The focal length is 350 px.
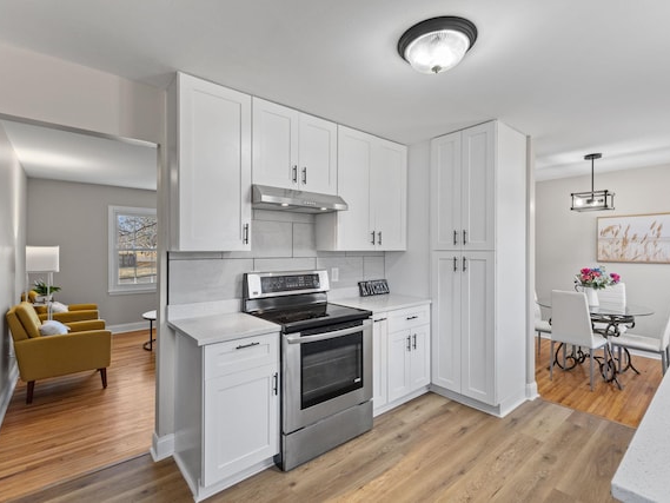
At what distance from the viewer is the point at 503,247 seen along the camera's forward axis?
2834 millimetres

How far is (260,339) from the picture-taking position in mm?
2102

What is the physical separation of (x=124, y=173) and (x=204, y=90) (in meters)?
3.61

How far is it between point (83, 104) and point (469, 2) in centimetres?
212

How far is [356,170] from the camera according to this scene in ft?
9.92

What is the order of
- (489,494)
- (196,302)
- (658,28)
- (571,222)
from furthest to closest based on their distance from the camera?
(571,222) → (196,302) → (489,494) → (658,28)

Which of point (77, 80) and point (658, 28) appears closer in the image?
point (658, 28)

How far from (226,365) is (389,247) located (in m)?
1.88

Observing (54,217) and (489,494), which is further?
(54,217)

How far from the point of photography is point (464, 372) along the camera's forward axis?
9.82 ft

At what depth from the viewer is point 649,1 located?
1.41 m

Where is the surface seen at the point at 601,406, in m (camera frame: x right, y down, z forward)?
(2.32, 1.35, 2.95)

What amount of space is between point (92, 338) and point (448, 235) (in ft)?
11.7

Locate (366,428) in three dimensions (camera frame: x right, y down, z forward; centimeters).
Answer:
(24, 132, 259)

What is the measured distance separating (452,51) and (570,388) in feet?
11.1

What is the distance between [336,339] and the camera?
241 centimetres

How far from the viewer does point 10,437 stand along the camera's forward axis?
268 cm

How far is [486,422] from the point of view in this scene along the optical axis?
274 cm

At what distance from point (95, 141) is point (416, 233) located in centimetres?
337

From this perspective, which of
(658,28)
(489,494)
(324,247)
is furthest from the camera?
(324,247)

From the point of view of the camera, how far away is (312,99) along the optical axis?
2441mm

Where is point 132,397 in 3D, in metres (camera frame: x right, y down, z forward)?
(-1.93, 1.39, 3.37)
